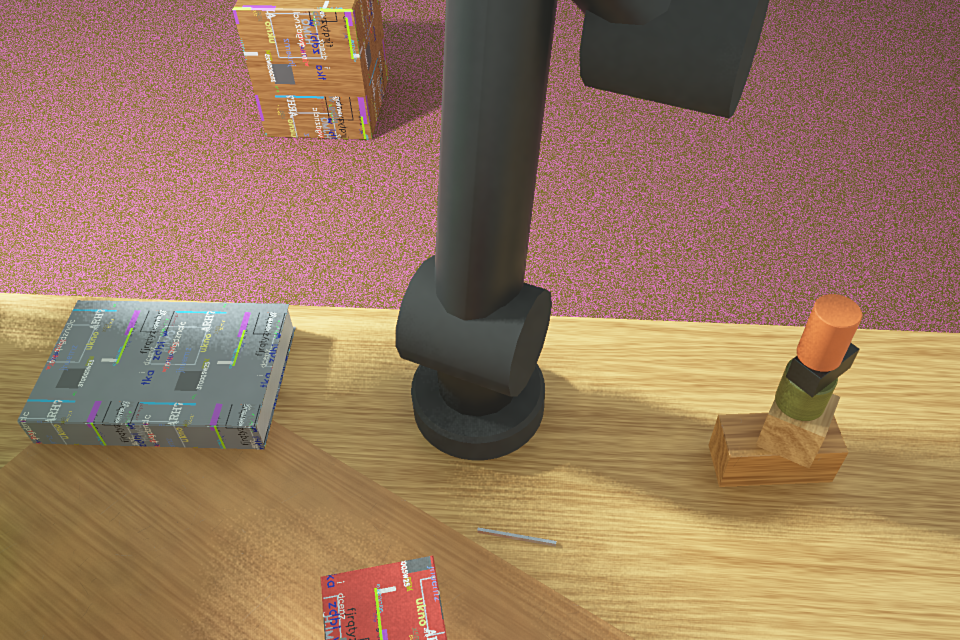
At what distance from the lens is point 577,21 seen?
2.73 meters

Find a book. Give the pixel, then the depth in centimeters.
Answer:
[162,375], 76.5 centimeters

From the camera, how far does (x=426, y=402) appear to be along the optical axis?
2.422ft

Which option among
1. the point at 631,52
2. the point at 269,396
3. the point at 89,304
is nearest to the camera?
the point at 631,52

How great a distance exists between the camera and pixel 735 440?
688 mm

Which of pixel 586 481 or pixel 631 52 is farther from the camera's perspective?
pixel 586 481

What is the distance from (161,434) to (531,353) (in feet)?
1.11

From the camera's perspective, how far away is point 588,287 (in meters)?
1.92

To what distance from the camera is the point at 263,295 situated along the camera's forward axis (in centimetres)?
193.2

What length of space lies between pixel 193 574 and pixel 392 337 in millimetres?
287

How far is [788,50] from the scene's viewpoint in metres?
2.58

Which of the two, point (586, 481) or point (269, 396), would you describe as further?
point (269, 396)

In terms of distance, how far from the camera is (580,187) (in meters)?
2.16

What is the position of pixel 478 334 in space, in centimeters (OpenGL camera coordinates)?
(-0.1, -1.1, -64.2)

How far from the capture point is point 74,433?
745 millimetres

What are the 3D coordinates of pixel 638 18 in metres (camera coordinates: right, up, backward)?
(0.097, 0.185, -0.510)

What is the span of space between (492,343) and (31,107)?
236.0cm

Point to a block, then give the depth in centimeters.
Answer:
[762, 463], 68.7 centimeters

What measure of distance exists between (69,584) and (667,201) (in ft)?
5.69
